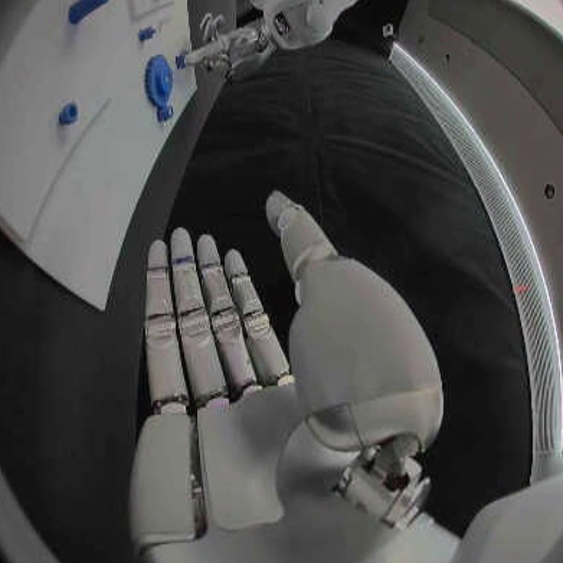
Q: i need the depth for point x=455, y=285
[cm]
A: 63.9
Q: Range to point x=179, y=88? [cm]
A: 25.2
Q: the depth at point x=434, y=223? [cm]
A: 72.6
Q: How far into the scene is point x=291, y=183, counting from the camera? [cm]
A: 73.9
Q: From this vantage point, how far off is point x=249, y=150? [cm]
A: 79.0
Q: Checking: how far is point x=416, y=169 from my camera right now? [cm]
A: 83.1
